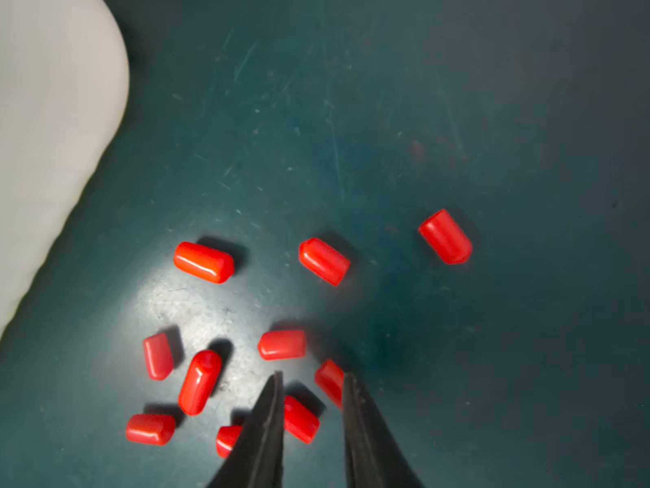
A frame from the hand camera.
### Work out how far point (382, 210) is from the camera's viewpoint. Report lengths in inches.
The camera is 4.6 inches from point (382, 210).

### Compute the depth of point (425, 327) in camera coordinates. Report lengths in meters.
About 0.117 meters.

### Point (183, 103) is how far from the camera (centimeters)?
About 12.0 centimeters.

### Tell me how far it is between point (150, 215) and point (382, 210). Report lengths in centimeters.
Estimated: 10.6 centimeters.

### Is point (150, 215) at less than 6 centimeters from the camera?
no

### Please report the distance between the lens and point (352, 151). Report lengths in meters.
Maybe 0.118 meters.

